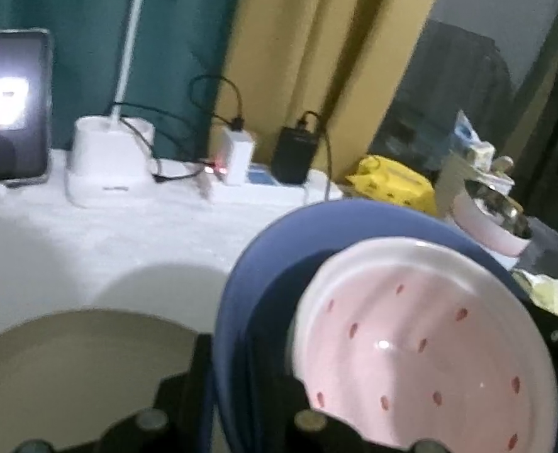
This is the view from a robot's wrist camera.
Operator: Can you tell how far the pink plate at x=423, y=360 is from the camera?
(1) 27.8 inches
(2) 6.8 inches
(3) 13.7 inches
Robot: 2
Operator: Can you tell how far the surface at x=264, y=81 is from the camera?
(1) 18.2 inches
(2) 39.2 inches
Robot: 1
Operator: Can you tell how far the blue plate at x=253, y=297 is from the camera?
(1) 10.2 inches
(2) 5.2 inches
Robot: 2
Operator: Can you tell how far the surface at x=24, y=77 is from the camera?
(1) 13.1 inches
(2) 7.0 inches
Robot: 1
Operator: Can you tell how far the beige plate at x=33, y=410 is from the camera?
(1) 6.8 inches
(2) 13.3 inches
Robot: 1
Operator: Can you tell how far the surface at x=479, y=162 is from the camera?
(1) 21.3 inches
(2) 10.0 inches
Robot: 1
